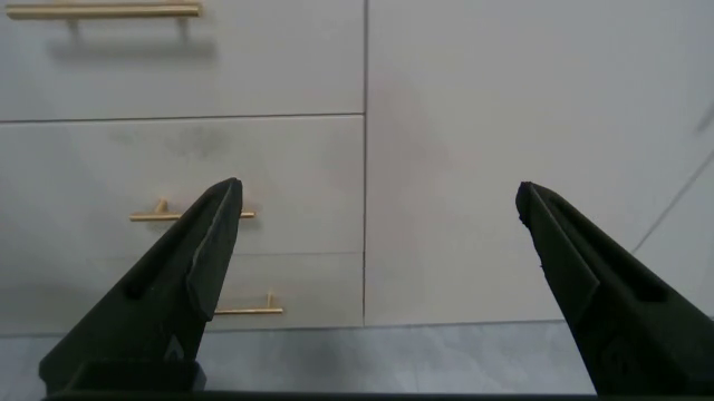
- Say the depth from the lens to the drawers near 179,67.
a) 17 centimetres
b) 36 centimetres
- b
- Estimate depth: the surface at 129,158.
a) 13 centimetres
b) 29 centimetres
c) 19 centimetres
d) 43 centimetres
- d
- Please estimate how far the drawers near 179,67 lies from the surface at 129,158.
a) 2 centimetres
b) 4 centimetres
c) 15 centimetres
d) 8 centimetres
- c
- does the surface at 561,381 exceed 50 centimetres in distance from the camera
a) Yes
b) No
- a
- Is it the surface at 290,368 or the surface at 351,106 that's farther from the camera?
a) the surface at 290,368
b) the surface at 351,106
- a
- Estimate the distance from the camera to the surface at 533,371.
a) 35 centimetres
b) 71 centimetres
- b
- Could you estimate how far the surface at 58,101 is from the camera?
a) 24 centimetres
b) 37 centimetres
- b
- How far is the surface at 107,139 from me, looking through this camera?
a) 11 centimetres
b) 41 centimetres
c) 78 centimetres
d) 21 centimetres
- b
